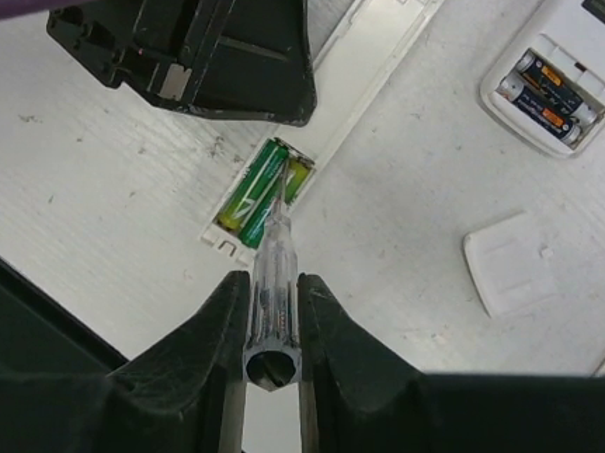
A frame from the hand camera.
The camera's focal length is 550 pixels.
> The spot at pixel 209,250 closer than 11 cm to the lens?
No
> Of the spot at pixel 139,377 and the spot at pixel 173,166, which is a longer way from the camera?
The spot at pixel 173,166
> how far apart the spot at pixel 139,377 and the spot at pixel 209,250
19.6 cm
